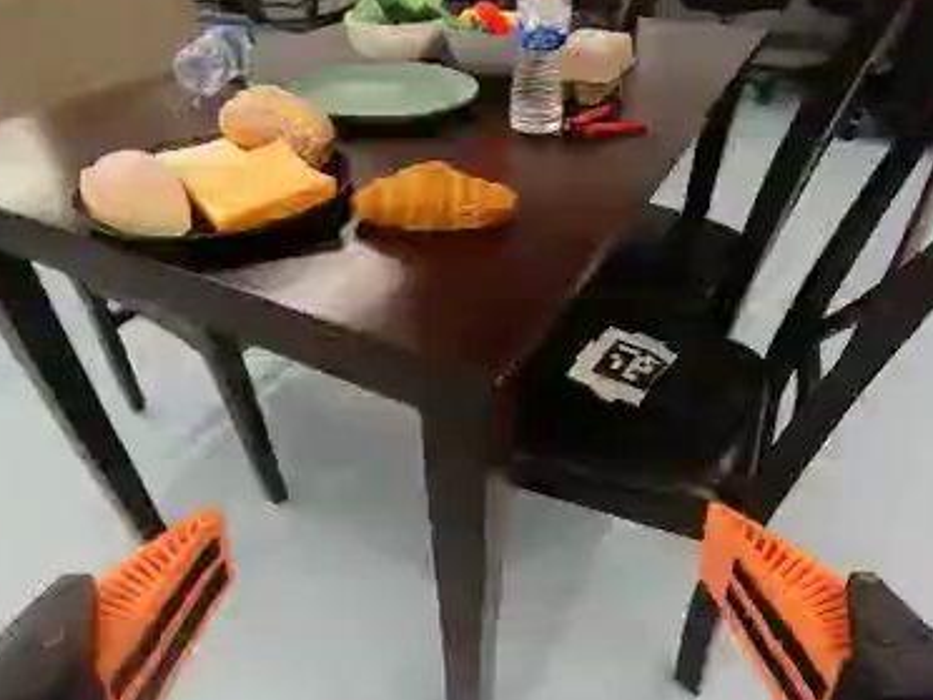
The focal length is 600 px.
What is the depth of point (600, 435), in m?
0.75
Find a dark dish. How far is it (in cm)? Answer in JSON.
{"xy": [297, 237], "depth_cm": 51.5}
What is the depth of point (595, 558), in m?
1.11
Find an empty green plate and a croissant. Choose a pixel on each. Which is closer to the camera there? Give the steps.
Empty green plate: pixel (392, 94), depth ~ 83.3 cm
Croissant: pixel (437, 199), depth ~ 50.7 cm
Comparison: 50.7 < 83.3
Answer: croissant
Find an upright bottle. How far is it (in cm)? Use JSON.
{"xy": [542, 33], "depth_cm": 63.8}
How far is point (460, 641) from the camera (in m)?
0.70
